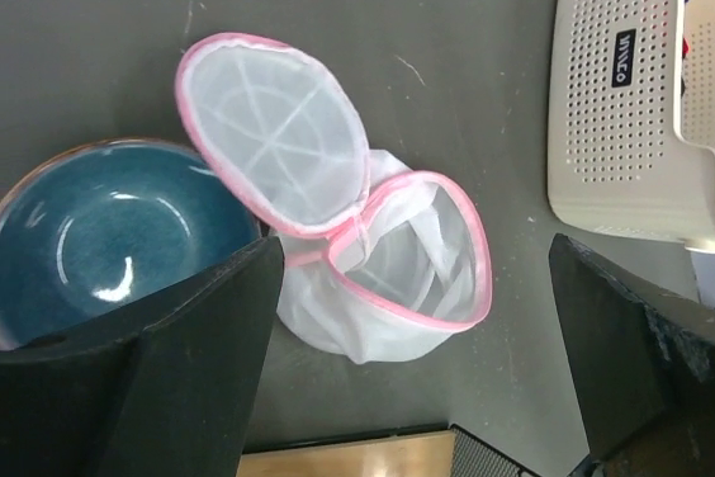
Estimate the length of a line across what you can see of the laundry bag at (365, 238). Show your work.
Real size ~ 25.9 cm
Opposite edges: (266, 40), (423, 354)
Size in the image = sqrt((423 - 266)**2 + (354 - 40)**2) = 351 px
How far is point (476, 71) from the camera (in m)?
0.516
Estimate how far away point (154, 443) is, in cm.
7.8
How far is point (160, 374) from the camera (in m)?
0.080
